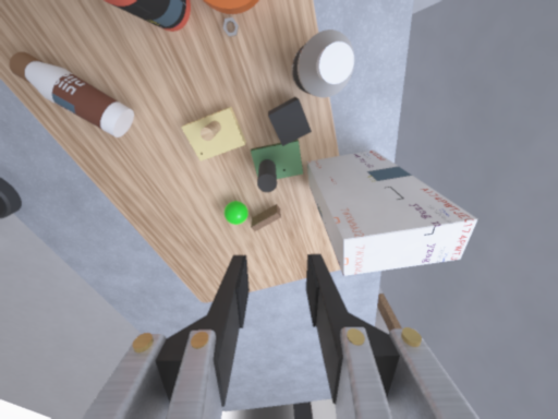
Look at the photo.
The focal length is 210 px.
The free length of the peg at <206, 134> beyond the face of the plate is 5.0 centimetres.
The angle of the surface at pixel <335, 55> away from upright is 90°.
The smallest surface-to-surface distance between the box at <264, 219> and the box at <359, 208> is 6.8 centimetres.
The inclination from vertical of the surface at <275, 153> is 90°.
